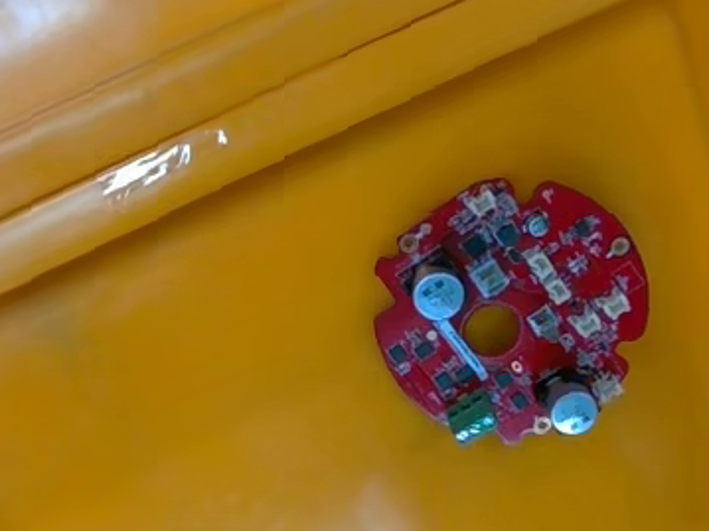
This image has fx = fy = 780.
Query: Width of the round red circuit board please. Report lengths in millimetres. Leave out the unit.
Result: 90
Query: Estimate how far from the lens the round red circuit board is. Report lengths in millimetres. Leave out the unit.
Result: 255
